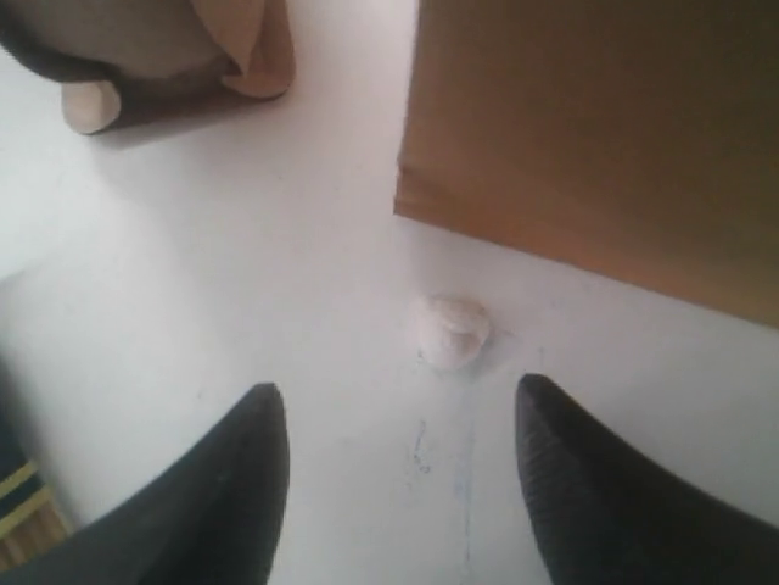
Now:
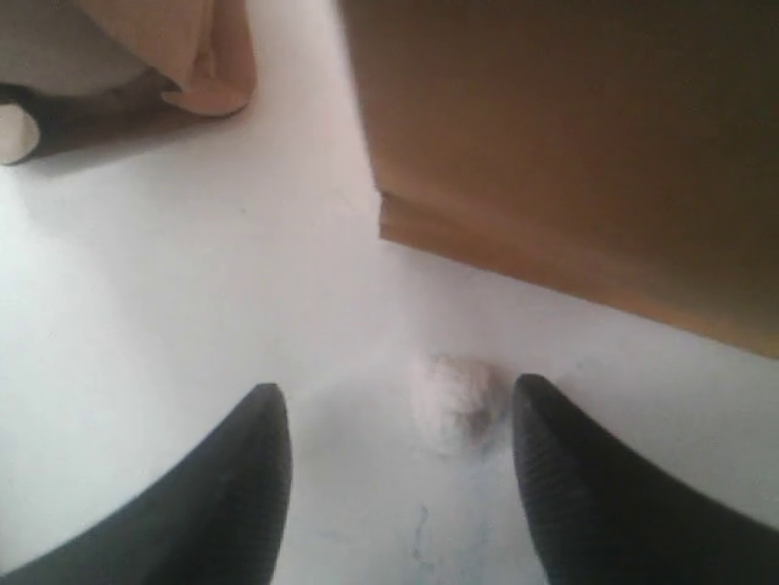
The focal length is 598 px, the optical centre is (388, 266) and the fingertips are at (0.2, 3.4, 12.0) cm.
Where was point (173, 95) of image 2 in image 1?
[231, 79]
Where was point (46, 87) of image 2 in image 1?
[135, 67]
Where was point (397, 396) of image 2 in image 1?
[401, 325]
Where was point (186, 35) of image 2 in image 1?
[249, 28]
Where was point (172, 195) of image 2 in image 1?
[224, 164]
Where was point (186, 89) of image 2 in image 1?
[245, 74]
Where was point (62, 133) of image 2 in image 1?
[135, 109]
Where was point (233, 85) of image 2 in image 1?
[278, 72]
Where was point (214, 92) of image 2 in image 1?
[263, 77]
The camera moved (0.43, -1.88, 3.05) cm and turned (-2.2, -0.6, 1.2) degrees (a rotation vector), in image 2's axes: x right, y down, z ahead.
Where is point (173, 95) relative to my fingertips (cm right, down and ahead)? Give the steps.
Match in image 1: (231, 79)
Lens distortion: small
Corrected for the turn = (231, 79) rotated by (2.2, 0.6, -1.2) degrees = (232, 57)
Parallax in x = 232 - 173 = 59 px
Pixels from centre = 232 - 388 = -156 px
Depth = (focal length × move right - pixels from centre × move ahead) / parallax = (598 × 0.43 - (-156) × 3.05) / 59 = (257.14 - (-475.8)) / 59 = 732.94 / 59 = 12.4 cm
Right of the camera = (x - centre x) × depth / focal length = (173 - 388) × 12.4 / 598 = -4.5 cm
Down from the camera = (y - centre y) × depth / focal length = (95 - 266) × 12.4 / 598 = -3.5 cm
From the fingertips = (right, down, depth) - fingertips = (-4.5, -3.5, 12.4) - (0.2, 3.4, 12.0) = (-4.7, -6.9, 0.4) cm
Would closing now pinch that exact spot? no
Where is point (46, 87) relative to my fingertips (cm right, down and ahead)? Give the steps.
Match in image 1: (135, 67)
Lens distortion: small
Corrected for the turn = (135, 67) rotated by (2.2, 0.6, -1.2) degrees = (135, 47)
Parallax in x = 135 - 46 = 89 px
Pixels from centre = 135 - 388 = -253 px
Depth = (focal length × move right - pixels from centre × move ahead) / parallax = (598 × 0.43 - (-253) × 3.05) / 89 = (257.14 - (-771.65)) / 89 = 1028.79 / 89 = 11.6 cm
Right of the camera ≈ -6.5 cm
Down from the camera ≈ -3.4 cm
From the fingertips = (right, down, depth) - fingertips = (-6.5, -3.4, 11.6) - (0.2, 3.4, 12.0) = (-6.7, -6.8, -0.4) cm
Would closing now pinch that exact spot? no
